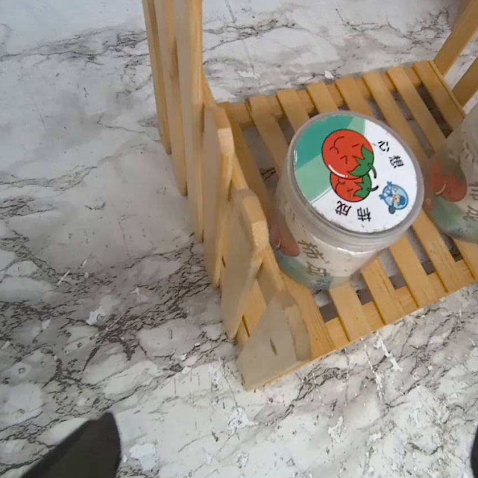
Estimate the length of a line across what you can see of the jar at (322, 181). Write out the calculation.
Physical size ≈ 7.5 cm
Edge pixels: (290, 143), (380, 250)
Apparent size = sqrt((380 - 290)^2 + (250 - 143)^2) = 140 px
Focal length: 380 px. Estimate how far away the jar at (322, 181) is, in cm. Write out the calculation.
Distance from the camera = focal length * physical size / apparent size = 380 * 7.5 / 140 = 20.4 cm
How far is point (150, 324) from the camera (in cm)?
26.4
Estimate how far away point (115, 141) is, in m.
0.313
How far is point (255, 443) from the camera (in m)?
0.250
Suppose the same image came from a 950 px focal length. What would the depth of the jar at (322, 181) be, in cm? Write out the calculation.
Distance from the camera = focal length * physical size / apparent size = 950 * 7.5 / 140 = 50.9 cm
